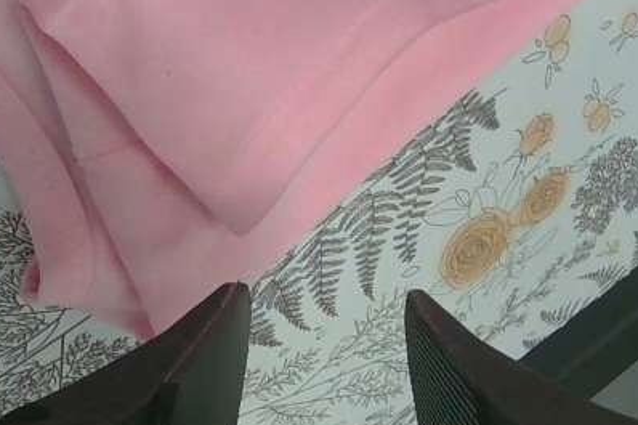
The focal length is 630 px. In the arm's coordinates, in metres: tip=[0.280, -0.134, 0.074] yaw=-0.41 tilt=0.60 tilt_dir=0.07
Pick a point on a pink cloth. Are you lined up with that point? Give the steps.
Pink cloth: at (188, 32)
Going straight down, the gripper lands at: (254, 224)
Gap right in the picture ≈ -0.011 m
Gap up in the picture ≈ 0.055 m
Picture right, in the arm's axes = (cos(yaw), sin(yaw)) = (cos(-0.41), sin(-0.41)) = (0.917, -0.399)
Picture up, in the arm's axes = (-sin(yaw), cos(yaw)) = (0.399, 0.917)
Move = gap right * picture right + gap up * picture up = -0.011 * (0.917, -0.399) + 0.055 * (0.399, 0.917) = (0.012, 0.055) m
New position = tip + move = (0.280, -0.134) + (0.012, 0.055) = (0.292, -0.079) m
Distance to move = sqrt(0.012^2 + 0.055^2) = 0.056 m
Lined up (within 0.02 m)? 0.056 >= 0.02, so no
